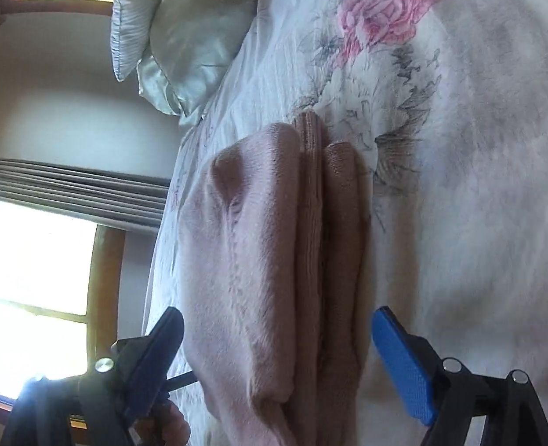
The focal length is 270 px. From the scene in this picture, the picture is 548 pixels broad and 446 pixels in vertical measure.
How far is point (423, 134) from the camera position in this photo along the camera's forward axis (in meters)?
0.118

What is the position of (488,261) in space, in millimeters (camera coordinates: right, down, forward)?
(87, 14, 83)

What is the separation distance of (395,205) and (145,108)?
220.7 centimetres

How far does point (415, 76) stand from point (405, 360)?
143 mm

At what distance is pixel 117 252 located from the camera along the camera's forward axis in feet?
4.832

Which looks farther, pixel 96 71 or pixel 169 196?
pixel 96 71

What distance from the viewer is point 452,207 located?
0.334ft

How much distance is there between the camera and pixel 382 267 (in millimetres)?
132

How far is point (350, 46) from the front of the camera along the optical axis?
0.178m

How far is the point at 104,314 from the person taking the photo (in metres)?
1.341

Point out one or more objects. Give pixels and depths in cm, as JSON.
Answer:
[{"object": "pale green pillow", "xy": [188, 27], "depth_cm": 58.9}]

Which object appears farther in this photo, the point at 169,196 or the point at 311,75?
the point at 169,196

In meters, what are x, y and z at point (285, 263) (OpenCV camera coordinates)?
(0.007, 0.022, 0.149)

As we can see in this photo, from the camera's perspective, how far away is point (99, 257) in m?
1.420

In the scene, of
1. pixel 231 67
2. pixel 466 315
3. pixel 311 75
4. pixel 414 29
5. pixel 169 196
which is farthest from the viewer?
pixel 169 196

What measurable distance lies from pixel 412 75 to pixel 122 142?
197.1 cm

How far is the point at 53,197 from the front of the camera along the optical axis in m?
1.190

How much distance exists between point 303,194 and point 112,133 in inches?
78.29
